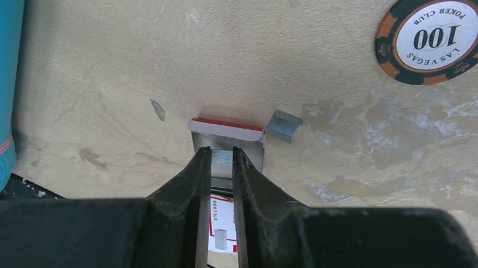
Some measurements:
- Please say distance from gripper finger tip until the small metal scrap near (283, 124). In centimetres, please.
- 4.1 centimeters
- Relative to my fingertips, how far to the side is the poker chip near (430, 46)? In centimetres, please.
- 8.1 centimeters to the right
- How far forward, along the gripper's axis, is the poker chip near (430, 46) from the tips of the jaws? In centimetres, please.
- 0.9 centimeters
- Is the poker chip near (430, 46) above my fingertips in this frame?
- yes
